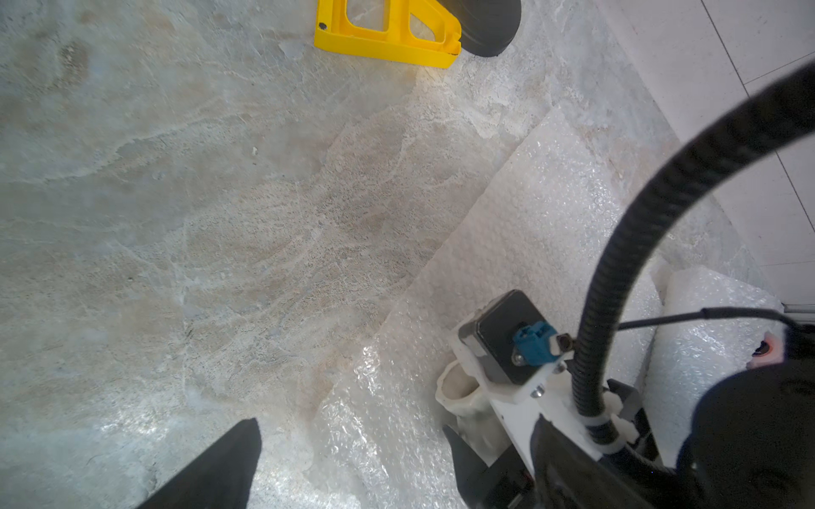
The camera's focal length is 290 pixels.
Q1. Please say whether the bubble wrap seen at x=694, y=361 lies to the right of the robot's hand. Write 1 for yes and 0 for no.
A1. 1

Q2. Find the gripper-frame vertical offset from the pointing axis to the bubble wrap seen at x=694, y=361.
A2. Move 17.4 centimeters down.

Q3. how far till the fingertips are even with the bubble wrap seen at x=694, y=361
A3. About 19.6 centimeters along the axis.

